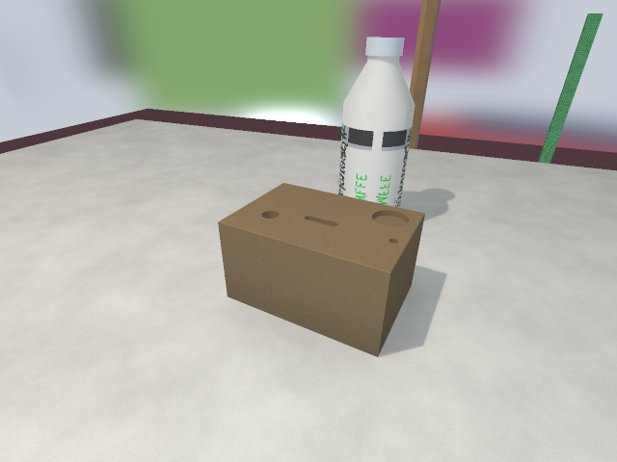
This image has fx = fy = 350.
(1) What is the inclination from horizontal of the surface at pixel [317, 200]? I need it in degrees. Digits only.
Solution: 0
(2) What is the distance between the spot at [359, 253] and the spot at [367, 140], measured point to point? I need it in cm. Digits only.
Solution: 13.5
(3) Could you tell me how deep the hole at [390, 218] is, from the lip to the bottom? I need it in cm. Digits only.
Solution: 0.4
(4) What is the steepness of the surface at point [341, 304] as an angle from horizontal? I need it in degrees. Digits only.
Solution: 90
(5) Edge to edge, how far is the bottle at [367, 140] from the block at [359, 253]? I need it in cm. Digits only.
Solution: 5.2
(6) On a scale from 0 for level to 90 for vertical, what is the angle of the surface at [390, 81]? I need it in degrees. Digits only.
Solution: 61
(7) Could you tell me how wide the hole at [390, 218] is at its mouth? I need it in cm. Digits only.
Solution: 2.4
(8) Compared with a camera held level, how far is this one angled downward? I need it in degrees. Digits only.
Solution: 29
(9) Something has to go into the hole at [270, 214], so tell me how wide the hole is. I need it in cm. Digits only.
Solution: 1.2
